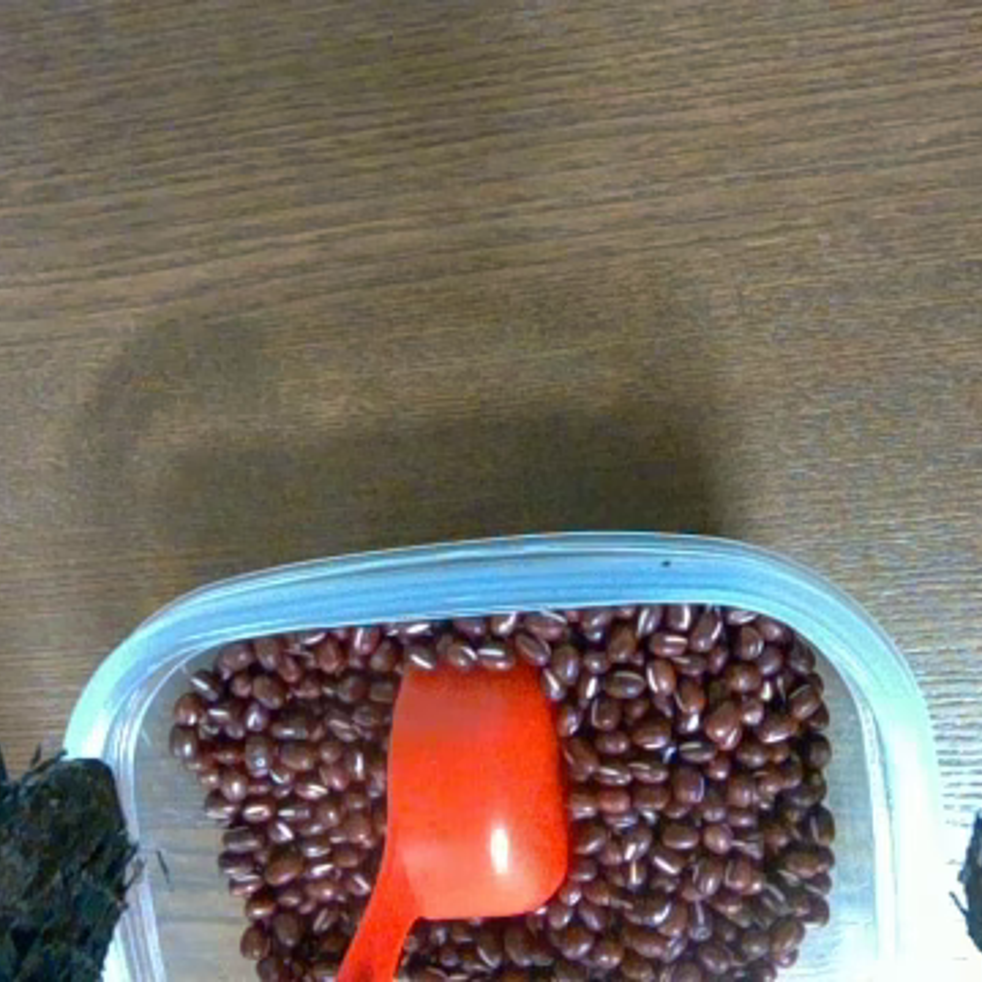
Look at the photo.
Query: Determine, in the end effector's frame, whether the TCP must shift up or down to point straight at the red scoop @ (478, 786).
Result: down
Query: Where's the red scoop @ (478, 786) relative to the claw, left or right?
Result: left
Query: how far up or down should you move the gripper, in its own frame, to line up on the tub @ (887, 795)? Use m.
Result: down by 0.040m
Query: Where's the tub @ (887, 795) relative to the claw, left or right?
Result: right
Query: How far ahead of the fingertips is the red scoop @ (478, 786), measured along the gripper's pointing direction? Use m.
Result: 0.058m
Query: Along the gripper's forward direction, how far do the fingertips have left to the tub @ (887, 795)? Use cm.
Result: 4.5cm
